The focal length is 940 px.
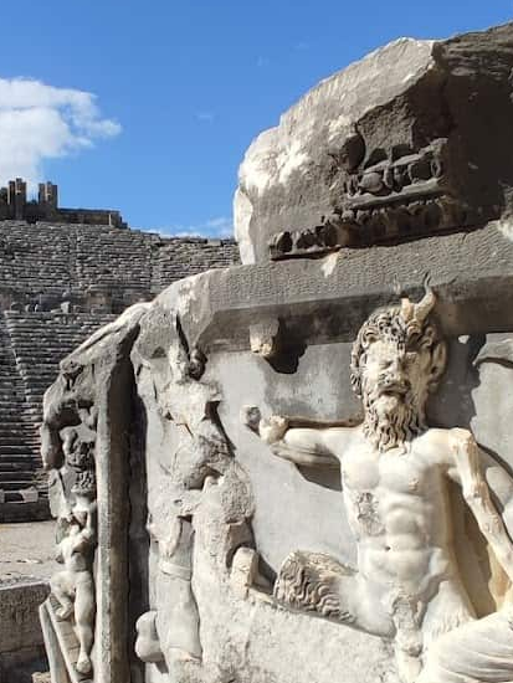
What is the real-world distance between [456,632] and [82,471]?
1.46 m

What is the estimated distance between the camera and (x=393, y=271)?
2246 mm

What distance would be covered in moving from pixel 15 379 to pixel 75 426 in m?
22.0

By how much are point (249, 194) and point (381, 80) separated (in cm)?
58

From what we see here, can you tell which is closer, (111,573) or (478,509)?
(478,509)

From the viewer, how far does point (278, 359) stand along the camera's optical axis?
2516 millimetres

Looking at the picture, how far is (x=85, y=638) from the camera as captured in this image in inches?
122

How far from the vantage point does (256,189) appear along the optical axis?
271 centimetres

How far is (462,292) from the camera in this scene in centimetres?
213

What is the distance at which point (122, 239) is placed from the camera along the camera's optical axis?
140 ft

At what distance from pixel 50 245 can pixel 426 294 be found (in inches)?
1557

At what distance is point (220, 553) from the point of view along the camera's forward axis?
8.67 ft

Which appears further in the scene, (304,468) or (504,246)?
(304,468)

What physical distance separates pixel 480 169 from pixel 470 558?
905 millimetres

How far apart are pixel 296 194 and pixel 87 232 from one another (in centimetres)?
4229

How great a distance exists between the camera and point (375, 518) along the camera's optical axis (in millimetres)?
2208

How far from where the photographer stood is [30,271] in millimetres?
36339

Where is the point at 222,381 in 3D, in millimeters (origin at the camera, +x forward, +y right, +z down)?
(2696, -99, 120)

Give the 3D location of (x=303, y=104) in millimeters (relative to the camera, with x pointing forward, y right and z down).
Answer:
(2626, 125, -641)

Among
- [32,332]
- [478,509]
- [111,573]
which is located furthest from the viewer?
[32,332]

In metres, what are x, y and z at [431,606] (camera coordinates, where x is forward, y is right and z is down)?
(2.15, 0.40, 0.61)

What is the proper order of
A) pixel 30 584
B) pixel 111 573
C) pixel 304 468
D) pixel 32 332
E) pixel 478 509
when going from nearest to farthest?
pixel 478 509 < pixel 304 468 < pixel 111 573 < pixel 30 584 < pixel 32 332
